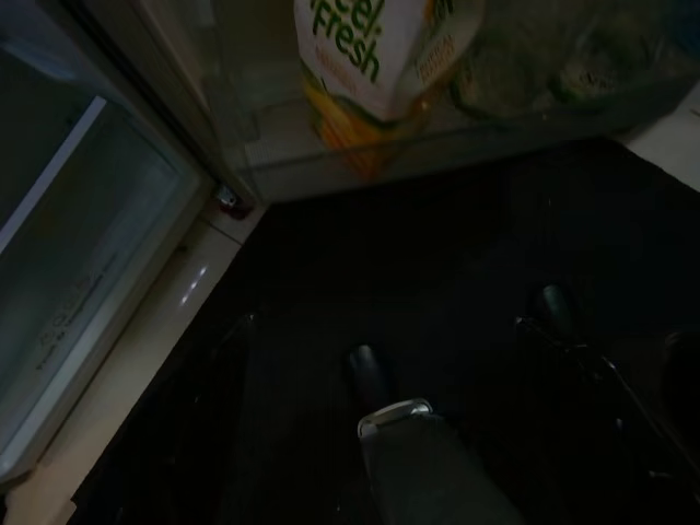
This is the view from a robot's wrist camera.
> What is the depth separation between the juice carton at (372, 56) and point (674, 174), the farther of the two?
about 17.4 inches
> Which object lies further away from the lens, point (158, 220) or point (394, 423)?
point (158, 220)
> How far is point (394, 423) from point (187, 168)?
about 14.8 inches
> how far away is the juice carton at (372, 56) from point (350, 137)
about 3.4 inches
